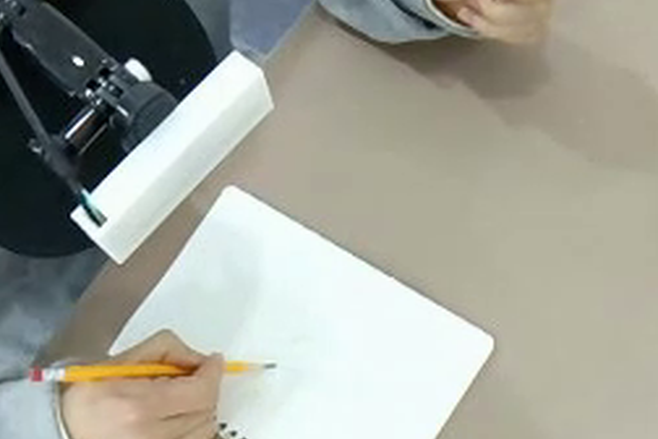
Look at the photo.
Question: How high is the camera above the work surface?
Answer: The lens's height over the work surface is 54.9 centimetres.

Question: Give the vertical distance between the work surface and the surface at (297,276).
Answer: The surface at (297,276) is 0.0 centimetres above the work surface.

